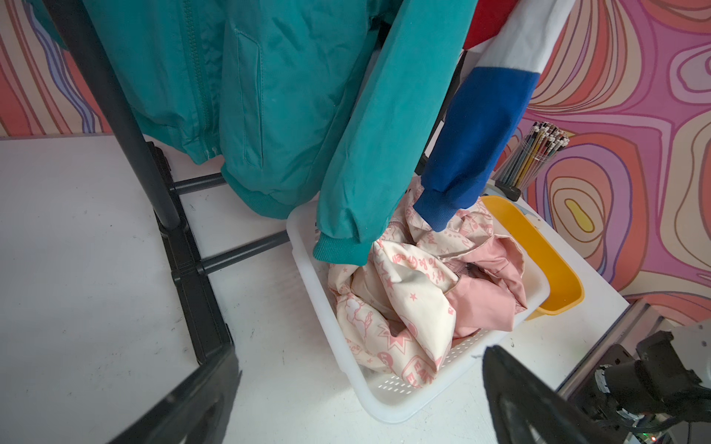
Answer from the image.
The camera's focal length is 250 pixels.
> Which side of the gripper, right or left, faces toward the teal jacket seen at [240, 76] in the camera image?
left
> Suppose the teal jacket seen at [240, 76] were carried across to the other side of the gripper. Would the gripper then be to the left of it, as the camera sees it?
yes
